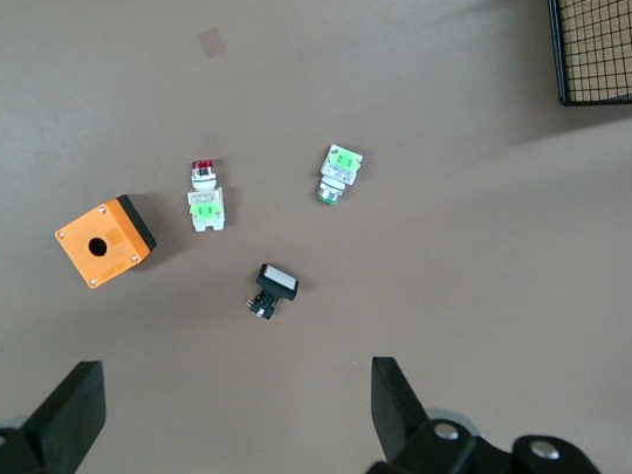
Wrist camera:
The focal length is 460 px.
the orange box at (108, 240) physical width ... 0.090 m
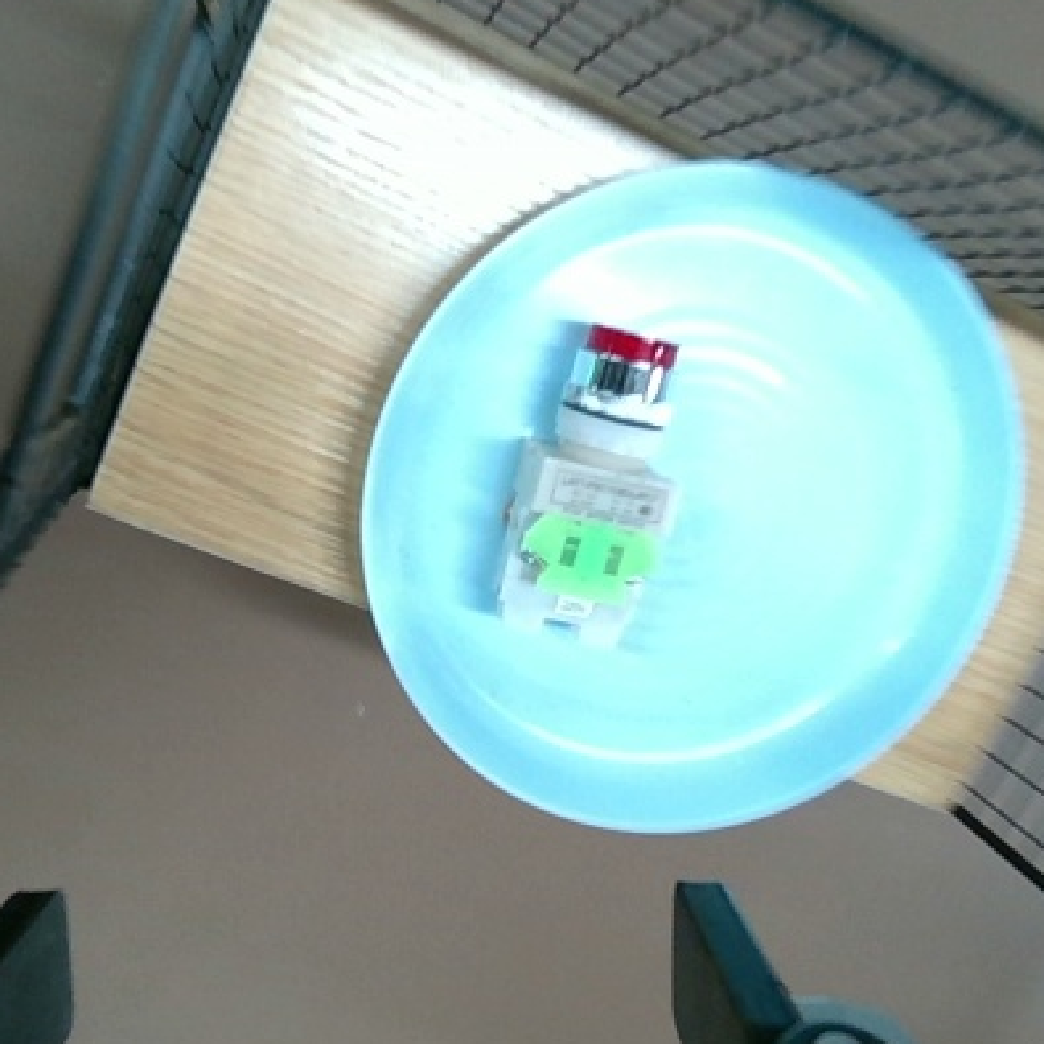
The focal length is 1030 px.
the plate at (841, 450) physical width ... 0.183 m
